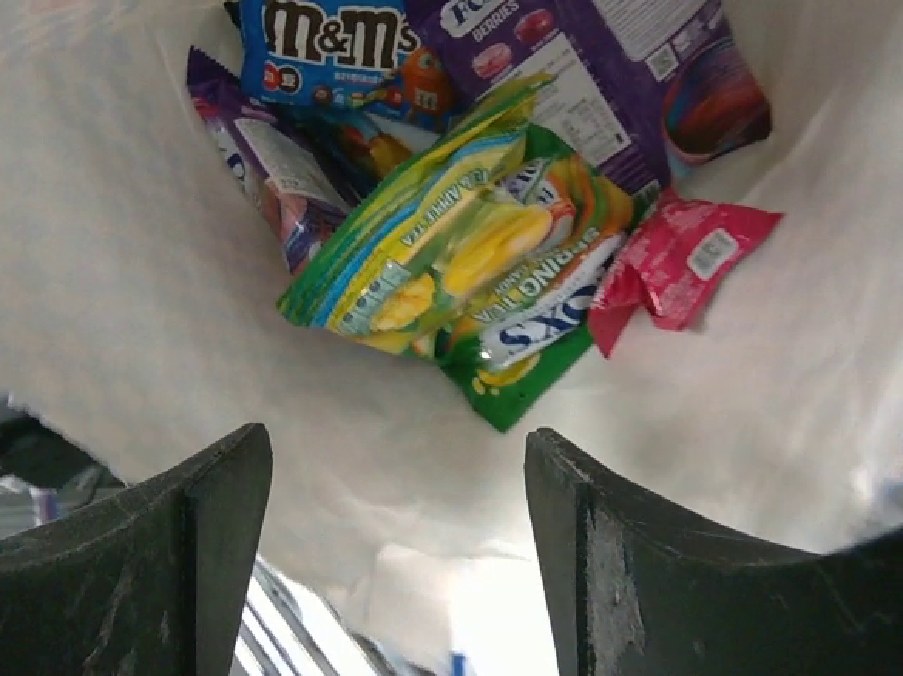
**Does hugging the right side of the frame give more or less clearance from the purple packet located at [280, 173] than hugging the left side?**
more

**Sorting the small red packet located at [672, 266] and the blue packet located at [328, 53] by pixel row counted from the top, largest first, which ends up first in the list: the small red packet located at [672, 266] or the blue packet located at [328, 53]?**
the small red packet

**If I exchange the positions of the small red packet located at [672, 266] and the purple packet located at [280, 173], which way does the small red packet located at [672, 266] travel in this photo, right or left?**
left

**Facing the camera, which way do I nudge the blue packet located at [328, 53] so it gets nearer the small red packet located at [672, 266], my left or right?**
left

